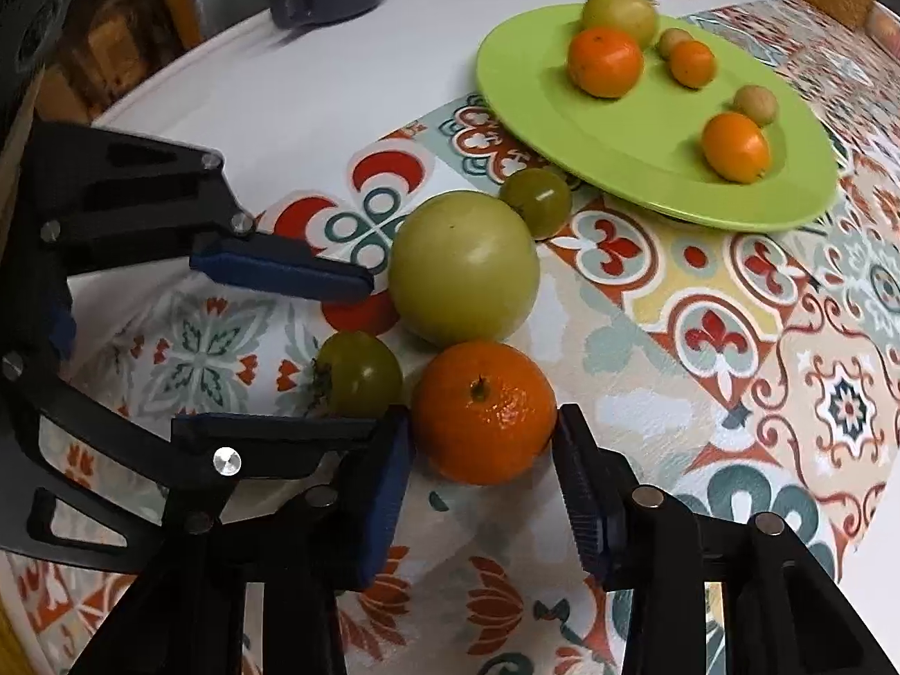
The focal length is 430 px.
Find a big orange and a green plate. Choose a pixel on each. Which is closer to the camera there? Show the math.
Big orange: pixel (482, 404), depth ≈ 9.7 cm
Green plate: pixel (636, 145), depth ≈ 18.8 cm
Depths: 9.7 < 18.8
Answer: big orange
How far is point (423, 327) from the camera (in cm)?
12.5
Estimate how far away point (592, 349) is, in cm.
14.3
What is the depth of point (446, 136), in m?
0.198
